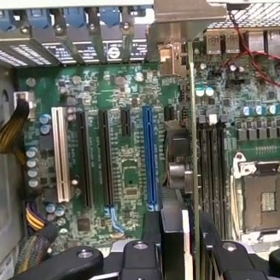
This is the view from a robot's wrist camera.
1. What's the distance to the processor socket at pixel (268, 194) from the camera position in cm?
33.0 centimeters
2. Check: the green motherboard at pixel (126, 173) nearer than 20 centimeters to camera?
no
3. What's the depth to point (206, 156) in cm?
32.2 centimeters
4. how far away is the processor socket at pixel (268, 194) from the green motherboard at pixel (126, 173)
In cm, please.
14.3 centimeters
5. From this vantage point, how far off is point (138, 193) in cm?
32.3 centimeters
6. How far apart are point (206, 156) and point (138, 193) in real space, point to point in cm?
7.4 centimeters
